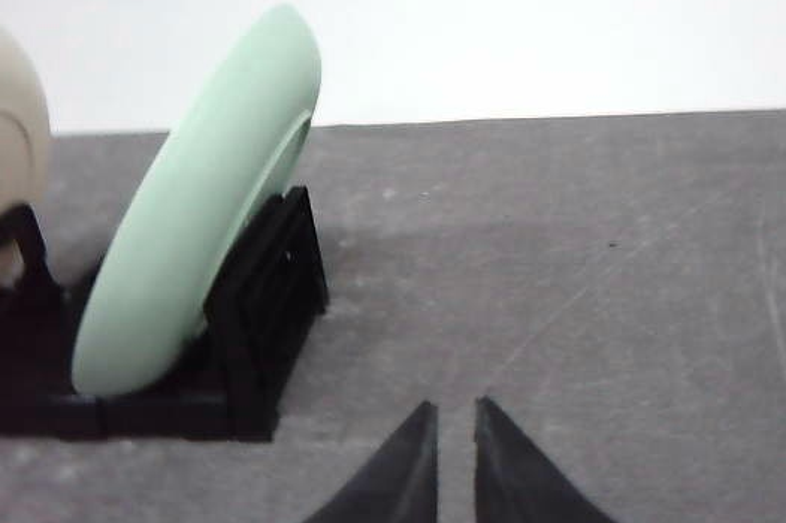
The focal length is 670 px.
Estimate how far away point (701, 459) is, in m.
0.286
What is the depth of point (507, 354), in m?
0.359
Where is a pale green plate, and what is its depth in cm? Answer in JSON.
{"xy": [230, 151], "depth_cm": 24.3}
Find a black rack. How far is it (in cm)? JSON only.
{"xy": [221, 393], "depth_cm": 30.8}
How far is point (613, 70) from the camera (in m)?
0.679
